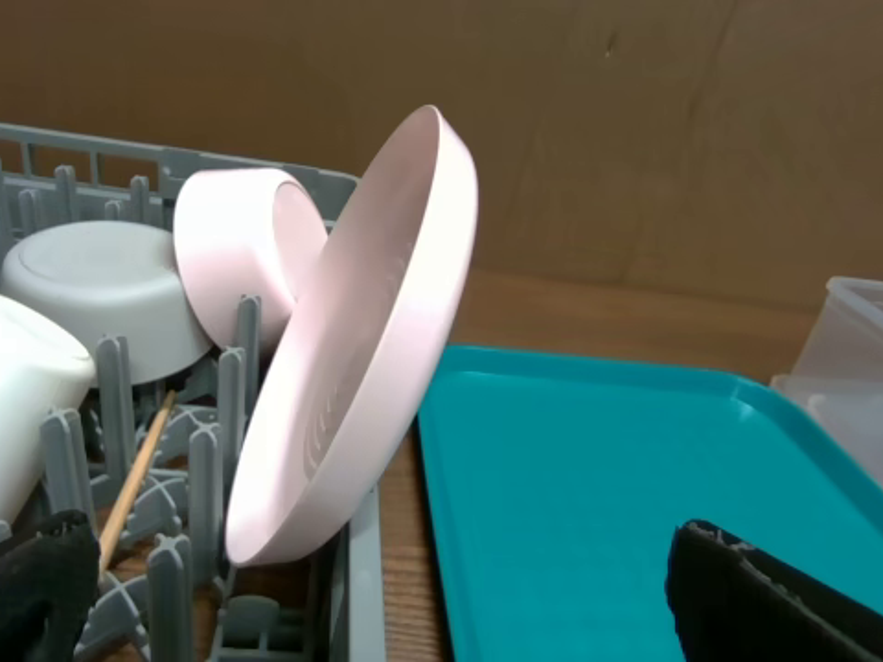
### How far forward, along the gripper's axis, is the large plate seen at (346, 350) from the tips of the jaws?
Measured along the approach axis, the fingertips are short of the large plate seen at (346, 350) by 17.6 centimeters.

### What's the horizontal offset of the large plate seen at (346, 350) from the tool tip in this view?
Relative to the jaws, the side-to-side position of the large plate seen at (346, 350) is 1.8 centimeters to the left.

